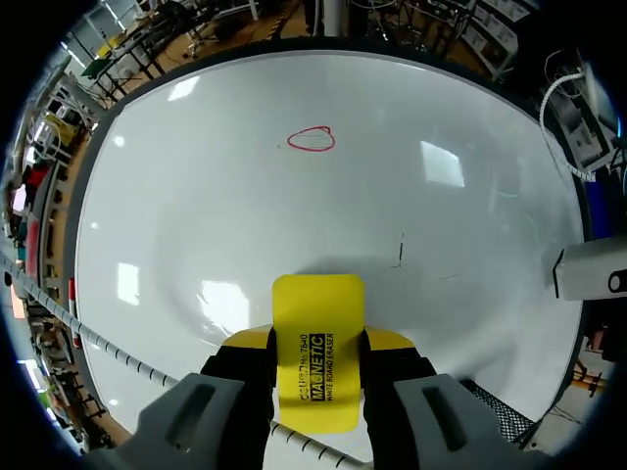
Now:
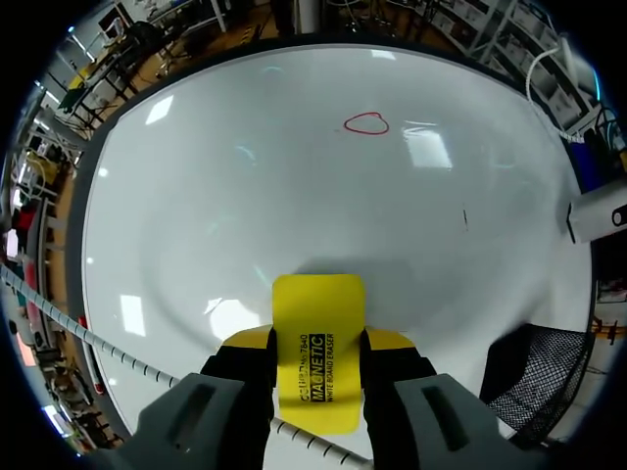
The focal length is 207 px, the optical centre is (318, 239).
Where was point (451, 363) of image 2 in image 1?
hidden
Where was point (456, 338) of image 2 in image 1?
hidden
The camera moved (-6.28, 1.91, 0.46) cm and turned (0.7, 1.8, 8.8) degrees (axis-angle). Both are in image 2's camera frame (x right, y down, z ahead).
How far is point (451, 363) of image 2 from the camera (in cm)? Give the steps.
Match in image 1: hidden, so can't triangulate
Depth by eye: about 11.6 cm
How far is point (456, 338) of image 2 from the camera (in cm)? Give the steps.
Match in image 1: hidden, so can't triangulate
Depth by eye: about 12.0 cm
